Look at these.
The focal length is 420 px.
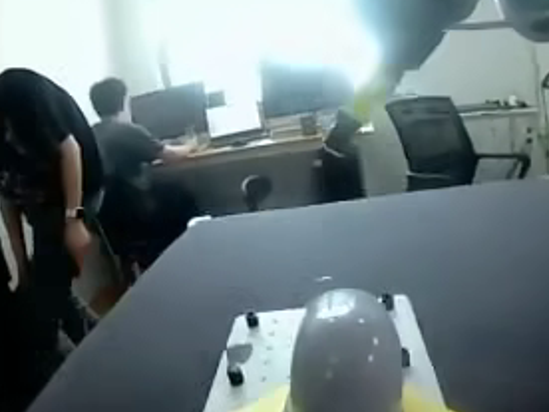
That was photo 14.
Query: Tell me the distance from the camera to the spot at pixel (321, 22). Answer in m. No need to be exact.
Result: That's 2.7 m.
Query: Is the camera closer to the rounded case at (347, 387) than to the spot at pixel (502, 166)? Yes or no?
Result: yes
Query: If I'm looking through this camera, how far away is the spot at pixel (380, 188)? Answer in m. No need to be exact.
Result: The depth is 2.5 m.
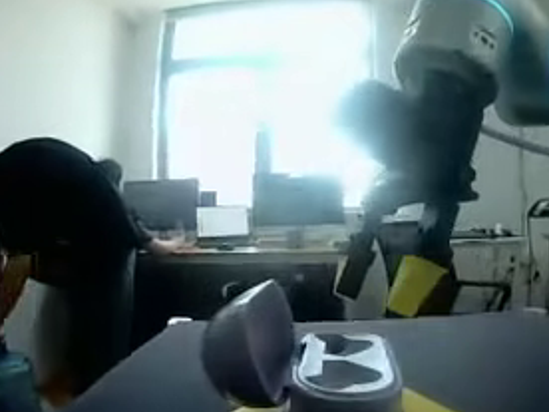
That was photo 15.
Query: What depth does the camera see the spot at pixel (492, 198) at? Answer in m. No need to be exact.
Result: The depth is 2.7 m.
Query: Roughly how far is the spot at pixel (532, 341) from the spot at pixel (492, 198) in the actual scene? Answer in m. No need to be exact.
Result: About 2.5 m, straight-line.
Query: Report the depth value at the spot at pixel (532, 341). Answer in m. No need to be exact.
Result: I'd estimate 0.5 m.
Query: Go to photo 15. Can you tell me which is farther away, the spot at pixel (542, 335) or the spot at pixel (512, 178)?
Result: The spot at pixel (512, 178) sits farther back.
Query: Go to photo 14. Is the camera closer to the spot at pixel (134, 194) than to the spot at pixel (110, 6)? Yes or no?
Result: yes
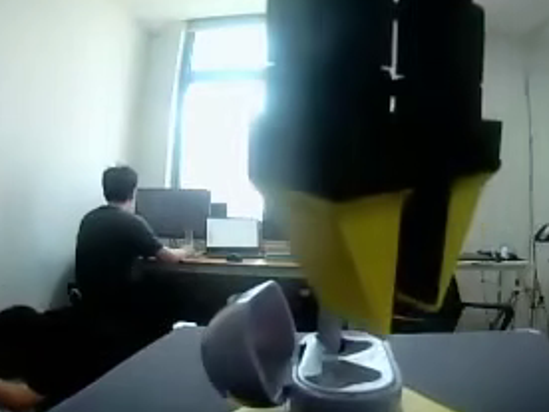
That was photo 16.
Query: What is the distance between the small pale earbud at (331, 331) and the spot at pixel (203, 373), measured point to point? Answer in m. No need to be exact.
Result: They're about 0.5 m apart.
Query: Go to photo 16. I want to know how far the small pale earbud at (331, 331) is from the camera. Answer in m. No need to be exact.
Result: Close to 0.1 m.
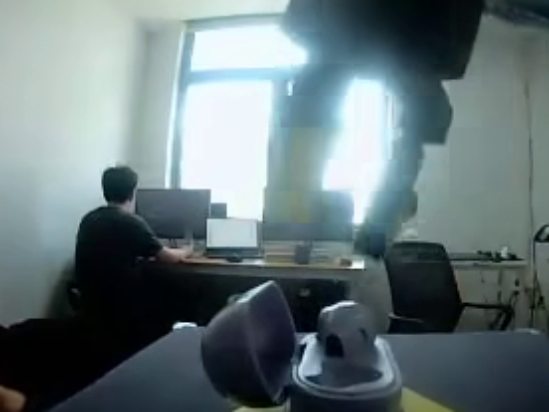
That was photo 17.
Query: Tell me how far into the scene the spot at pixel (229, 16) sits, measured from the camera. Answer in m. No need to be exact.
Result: The spot at pixel (229, 16) sits about 3.2 m away.
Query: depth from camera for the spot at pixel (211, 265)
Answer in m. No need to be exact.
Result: The depth is 2.2 m.
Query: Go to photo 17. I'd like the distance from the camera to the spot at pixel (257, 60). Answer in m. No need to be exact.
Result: Maybe 3.2 m.
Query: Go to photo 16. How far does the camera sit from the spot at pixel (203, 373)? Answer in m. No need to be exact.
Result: 0.5 m.
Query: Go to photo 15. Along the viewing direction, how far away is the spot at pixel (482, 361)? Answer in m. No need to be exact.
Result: 0.5 m.
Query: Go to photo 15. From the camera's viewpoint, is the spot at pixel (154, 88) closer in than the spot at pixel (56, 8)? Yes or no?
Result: no
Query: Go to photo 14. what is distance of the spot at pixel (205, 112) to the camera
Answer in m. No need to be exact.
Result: It's about 2.6 m away.
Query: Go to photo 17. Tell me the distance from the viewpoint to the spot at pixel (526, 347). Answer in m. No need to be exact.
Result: 0.6 m or so.
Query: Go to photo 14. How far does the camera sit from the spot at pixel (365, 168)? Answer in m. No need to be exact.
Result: About 2.4 m from the camera.
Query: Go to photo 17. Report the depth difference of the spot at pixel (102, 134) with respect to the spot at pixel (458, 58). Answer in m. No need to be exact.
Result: The spot at pixel (102, 134) is farther by 2.6 m.
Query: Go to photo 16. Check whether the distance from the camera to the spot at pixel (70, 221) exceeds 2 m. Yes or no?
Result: yes
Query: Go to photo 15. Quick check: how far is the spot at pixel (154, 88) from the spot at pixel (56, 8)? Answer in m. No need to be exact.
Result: About 1.1 m.
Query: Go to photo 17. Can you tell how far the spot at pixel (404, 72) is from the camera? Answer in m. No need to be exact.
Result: 0.2 m or so.
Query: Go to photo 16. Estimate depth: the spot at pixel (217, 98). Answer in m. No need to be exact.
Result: The spot at pixel (217, 98) sits about 3.2 m away.
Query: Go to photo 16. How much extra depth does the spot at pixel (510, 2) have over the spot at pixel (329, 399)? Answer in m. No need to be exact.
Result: Something like 2.4 m.
